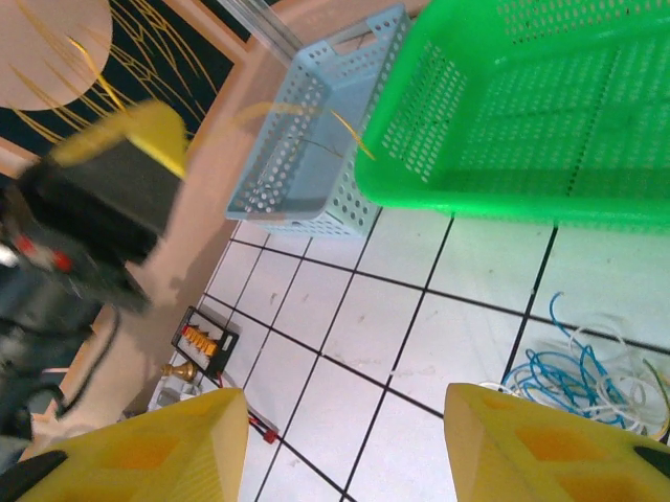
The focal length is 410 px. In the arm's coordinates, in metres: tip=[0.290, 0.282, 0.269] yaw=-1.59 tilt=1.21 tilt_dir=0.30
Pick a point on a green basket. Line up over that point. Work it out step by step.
Green basket: pixel (521, 109)
Going straight down, the gripper lands at: (608, 498)
Gap right in the picture ≈ 0.047 m (as if seen from straight overhead; perspective puts the point's pixel left of the landing spot)
Gap up in the picture ≈ 0.331 m
Picture right, in the arm's axes = (cos(yaw), sin(yaw)) = (cos(-1.59), sin(-1.59)) = (-0.019, -1.000)
Picture up, in the arm's axes = (-sin(yaw), cos(yaw)) = (1.000, -0.019)
Move = gap right × picture right + gap up × picture up = 0.047 × (-0.019, -1.000) + 0.331 × (1.000, -0.019) = (0.330, -0.053) m
Goal = tip + move = (0.290, 0.282) + (0.330, -0.053) = (0.620, 0.229) m
Length of the move = √(0.330² + (-0.053)²) = 0.334 m
Lined up already (within 0.02 m)? 0.334 ≥ 0.02, so no
